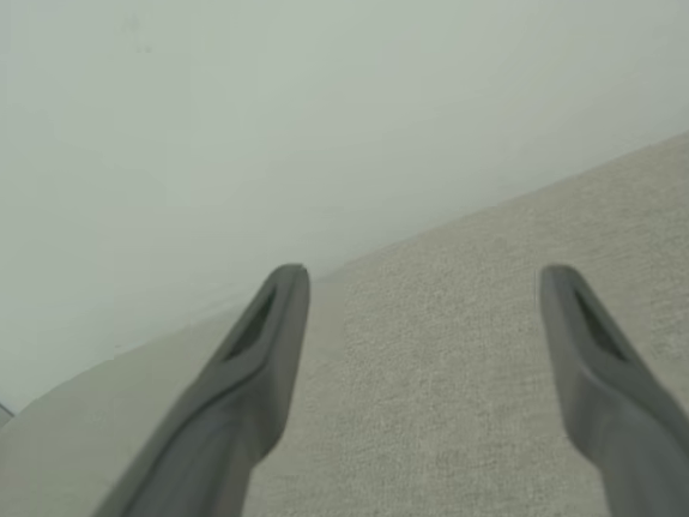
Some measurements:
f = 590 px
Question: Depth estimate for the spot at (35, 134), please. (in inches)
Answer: It's about 29.6 inches away.

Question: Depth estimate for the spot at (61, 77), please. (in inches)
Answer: It's about 27.4 inches away.

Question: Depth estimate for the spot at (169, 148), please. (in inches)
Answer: It's about 28.1 inches away.

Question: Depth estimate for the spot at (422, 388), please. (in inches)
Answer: It's about 12.9 inches away.

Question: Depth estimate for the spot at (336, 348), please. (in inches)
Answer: It's about 16.3 inches away.

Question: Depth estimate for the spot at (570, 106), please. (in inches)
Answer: It's about 22.2 inches away.

